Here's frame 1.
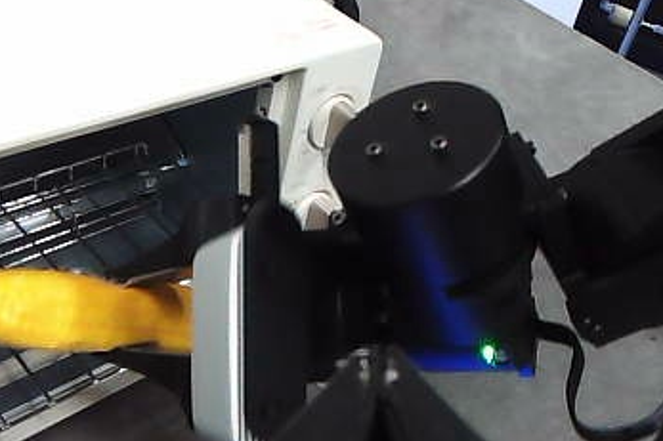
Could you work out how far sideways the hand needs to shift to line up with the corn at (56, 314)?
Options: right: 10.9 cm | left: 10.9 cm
left: 10.9 cm
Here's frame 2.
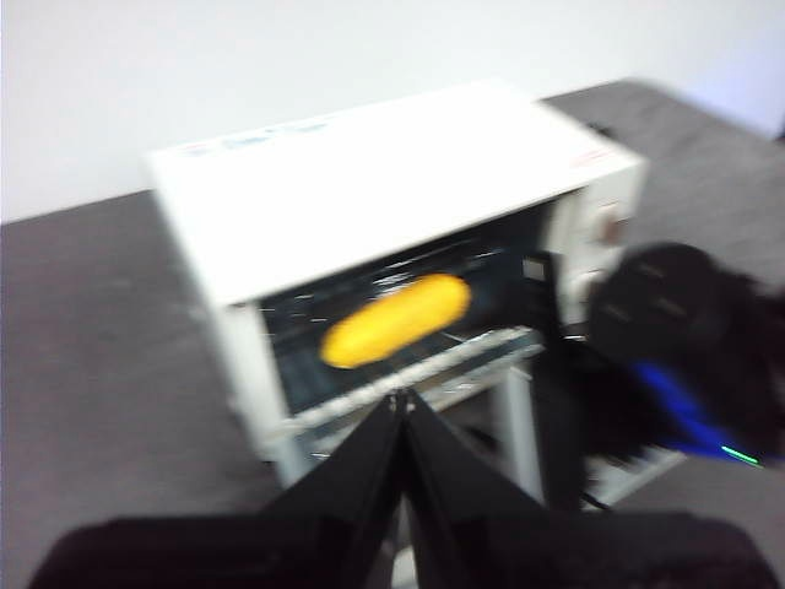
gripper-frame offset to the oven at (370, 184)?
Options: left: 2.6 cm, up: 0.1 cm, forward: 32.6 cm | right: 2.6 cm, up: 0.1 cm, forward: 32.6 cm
left: 2.6 cm, up: 0.1 cm, forward: 32.6 cm
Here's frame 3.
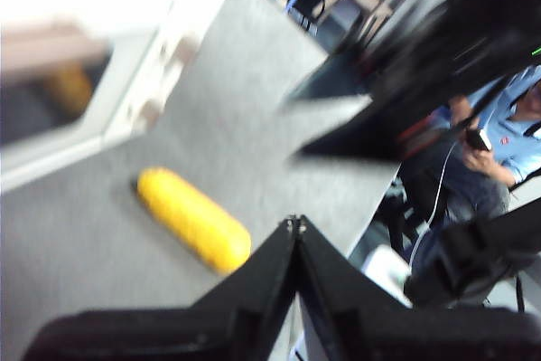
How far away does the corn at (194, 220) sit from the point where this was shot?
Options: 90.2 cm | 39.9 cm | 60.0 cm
39.9 cm
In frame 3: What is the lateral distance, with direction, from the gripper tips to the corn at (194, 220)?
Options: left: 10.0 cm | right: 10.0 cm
left: 10.0 cm
